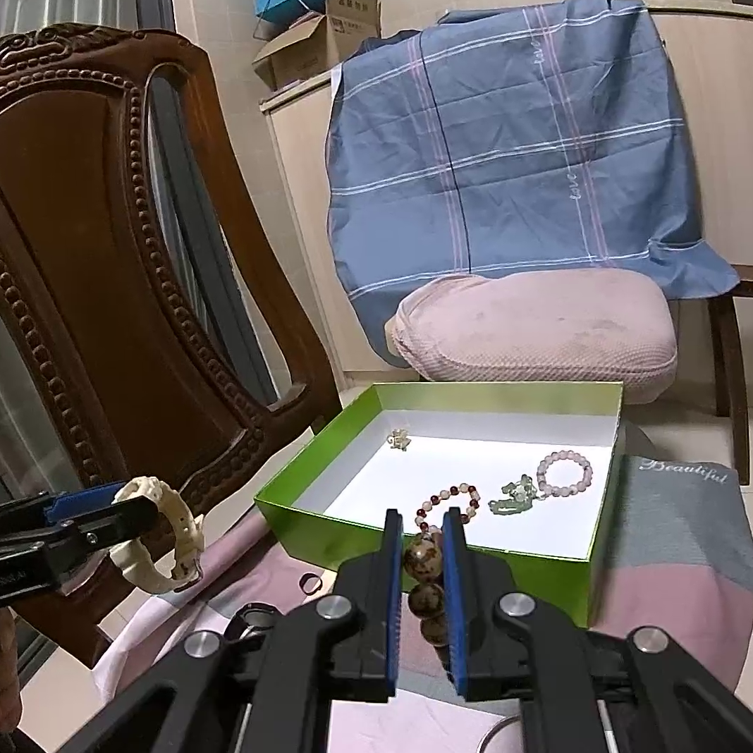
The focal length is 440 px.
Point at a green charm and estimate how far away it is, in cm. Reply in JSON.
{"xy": [524, 493], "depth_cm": 35.9}
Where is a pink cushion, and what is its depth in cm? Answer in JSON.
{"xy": [555, 324], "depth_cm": 49.6}
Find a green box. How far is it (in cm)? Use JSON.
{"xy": [441, 417], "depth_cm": 46.7}
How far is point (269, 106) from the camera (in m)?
1.097
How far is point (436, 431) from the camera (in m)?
0.480
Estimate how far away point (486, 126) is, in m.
0.880
